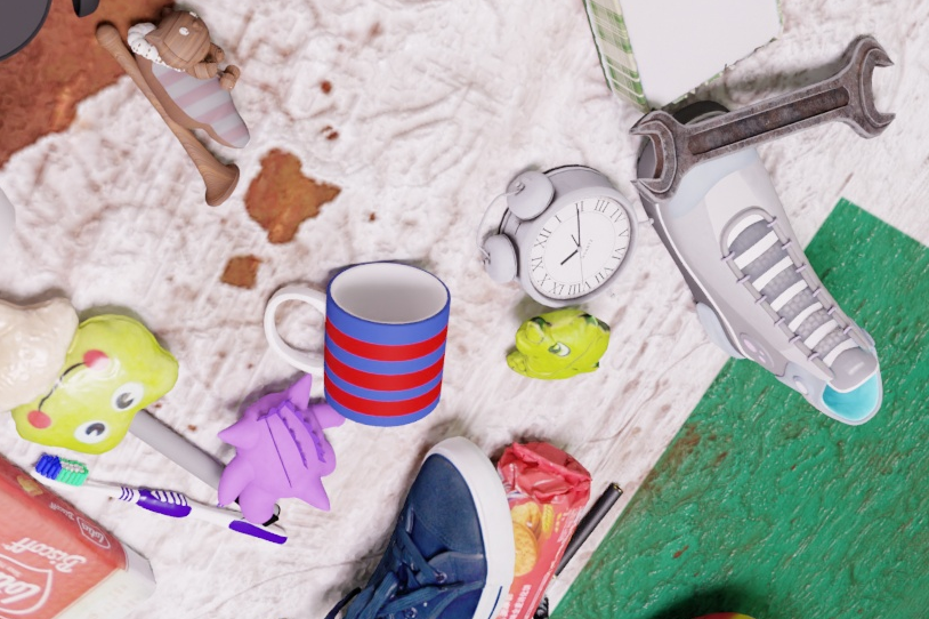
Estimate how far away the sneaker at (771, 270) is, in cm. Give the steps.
Edges: (697, 162), (857, 424)
Real span across the line of sight: about 21.5 cm
Span in pixels = sqrt((857 - 697)^2 + (424 - 162)^2) = 307 px
Focal length: about 1050 px
Depth = focal length * real span / span in pixels = 1050 * 21.5 / 307 = 73.5 cm
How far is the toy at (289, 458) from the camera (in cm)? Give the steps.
Edges: (265, 394), (265, 523)
Real span across the line of sight: about 8.3 cm
Span in pixels = 523 - 394 = 129 px
Depth = focal length * real span / span in pixels = 1050 * 8.3 / 129 = 67.6 cm
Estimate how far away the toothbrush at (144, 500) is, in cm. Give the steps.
Edges: (34, 462), (287, 539)
Real span across the line of sight: about 17.3 cm
Span in pixels = sqrt((287 - 34)^2 + (539 - 462)^2) = 264 px
Depth = focal length * real span / span in pixels = 1050 * 17.3 / 264 = 68.8 cm
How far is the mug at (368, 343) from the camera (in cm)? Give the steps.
Edges: (263, 328), (448, 328)
Real span across the line of sight: about 11.5 cm
Span in pixels = 448 - 263 = 185 px
Depth = focal length * real span / span in pixels = 1050 * 11.5 / 185 = 65.3 cm
